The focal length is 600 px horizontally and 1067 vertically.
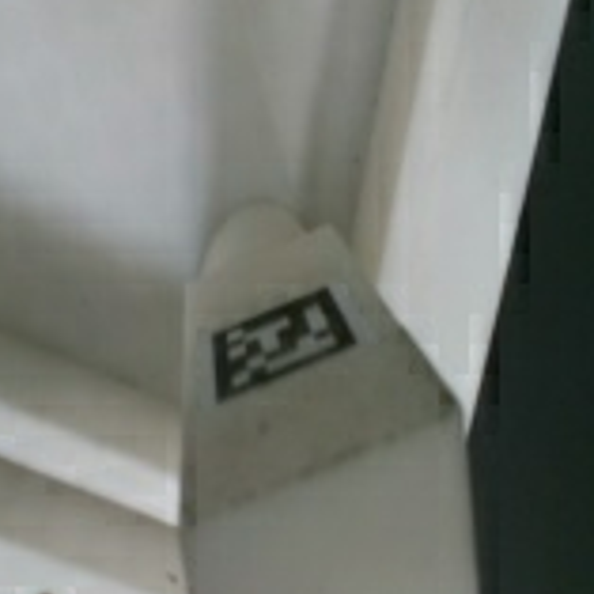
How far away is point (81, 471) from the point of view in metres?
0.127

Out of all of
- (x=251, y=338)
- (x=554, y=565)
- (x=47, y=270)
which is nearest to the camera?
(x=251, y=338)

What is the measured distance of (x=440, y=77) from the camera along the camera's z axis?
0.124 m

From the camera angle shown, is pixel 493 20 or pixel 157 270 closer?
pixel 493 20

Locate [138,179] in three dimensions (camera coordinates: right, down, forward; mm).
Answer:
(-39, -16, 144)

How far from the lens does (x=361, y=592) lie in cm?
6.6

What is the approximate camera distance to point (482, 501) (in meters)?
0.172

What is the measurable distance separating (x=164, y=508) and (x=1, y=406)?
3.6 centimetres

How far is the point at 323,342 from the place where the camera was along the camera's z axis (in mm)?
87

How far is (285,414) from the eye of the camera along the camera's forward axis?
7.4 centimetres

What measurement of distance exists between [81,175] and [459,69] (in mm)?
87

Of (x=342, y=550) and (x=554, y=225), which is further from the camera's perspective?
(x=554, y=225)

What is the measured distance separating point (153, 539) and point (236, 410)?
2.57 inches

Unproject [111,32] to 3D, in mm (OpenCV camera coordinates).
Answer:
(-43, -35, 139)

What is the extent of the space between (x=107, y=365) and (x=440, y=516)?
10.5 cm

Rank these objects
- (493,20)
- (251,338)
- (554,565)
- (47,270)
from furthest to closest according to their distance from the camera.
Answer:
(554,565) > (47,270) > (493,20) > (251,338)

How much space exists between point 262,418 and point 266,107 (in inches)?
3.12

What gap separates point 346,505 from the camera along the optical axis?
0.064 metres

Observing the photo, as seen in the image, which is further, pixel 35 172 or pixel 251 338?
pixel 35 172

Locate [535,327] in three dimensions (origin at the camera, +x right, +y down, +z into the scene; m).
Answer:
(0.065, 0.005, 0.167)

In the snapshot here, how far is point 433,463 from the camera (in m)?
0.065

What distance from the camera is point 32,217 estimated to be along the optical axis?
142mm

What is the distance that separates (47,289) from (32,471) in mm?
27
